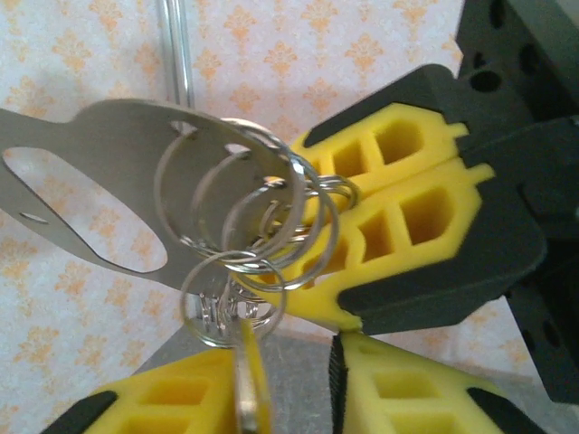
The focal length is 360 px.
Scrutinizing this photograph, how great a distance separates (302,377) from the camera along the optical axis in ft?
2.016

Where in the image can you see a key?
[246, 384]

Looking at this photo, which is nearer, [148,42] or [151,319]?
[148,42]

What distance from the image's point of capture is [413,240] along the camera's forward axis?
3.24 inches

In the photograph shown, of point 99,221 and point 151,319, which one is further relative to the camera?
point 151,319

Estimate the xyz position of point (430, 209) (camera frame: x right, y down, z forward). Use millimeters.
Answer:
(32, -2, 78)

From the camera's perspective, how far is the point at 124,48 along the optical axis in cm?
55.5

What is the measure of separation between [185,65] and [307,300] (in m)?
0.675

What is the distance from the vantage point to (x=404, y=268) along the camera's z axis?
0.233 feet

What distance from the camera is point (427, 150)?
3.02 inches

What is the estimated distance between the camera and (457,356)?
0.655m

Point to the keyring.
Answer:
[294, 185]

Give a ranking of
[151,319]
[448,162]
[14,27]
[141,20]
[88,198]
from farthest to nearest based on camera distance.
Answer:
[151,319] → [141,20] → [88,198] → [14,27] → [448,162]

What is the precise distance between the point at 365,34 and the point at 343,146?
1.777ft

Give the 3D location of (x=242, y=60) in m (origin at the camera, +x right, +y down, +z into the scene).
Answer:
(-0.076, -0.279, 0.627)

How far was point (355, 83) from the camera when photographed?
576 millimetres

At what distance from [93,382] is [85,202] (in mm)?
285

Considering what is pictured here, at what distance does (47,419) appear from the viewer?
0.486m

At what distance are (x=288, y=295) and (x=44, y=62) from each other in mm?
517

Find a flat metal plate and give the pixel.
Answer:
(100, 154)
